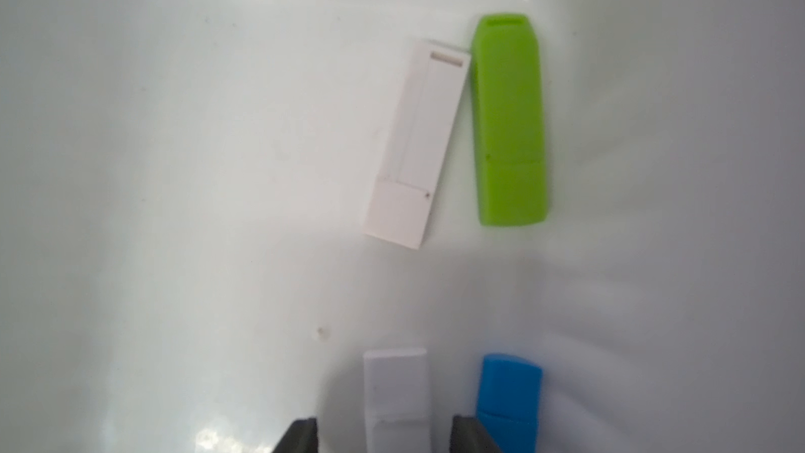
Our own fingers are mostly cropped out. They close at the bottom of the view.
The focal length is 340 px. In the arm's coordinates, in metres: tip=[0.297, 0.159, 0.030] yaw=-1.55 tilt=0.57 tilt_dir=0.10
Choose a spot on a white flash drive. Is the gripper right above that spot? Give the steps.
White flash drive: at (395, 392)
Going straight down, the gripper lands at: (374, 431)
Offset right in the image ≈ 0.006 m
Offset up in the image ≈ 0.010 m
Image right, in the arm's axes = (cos(yaw), sin(yaw)) = (cos(-1.55), sin(-1.55)) = (0.021, -1.000)
Image up, in the arm's axes = (-sin(yaw), cos(yaw)) = (1.000, 0.021)
Move = offset right × image right + offset up × image up = 0.006 × (0.021, -1.000) + 0.010 × (1.000, 0.021) = (0.010, -0.006) m
Goal = tip + move = (0.297, 0.159) + (0.010, -0.006) = (0.307, 0.153) m
Distance to move = √(0.010² + (-0.006)²) = 0.012 m
Lined up (within 0.02 m)? 0.012 < 0.02, so yes
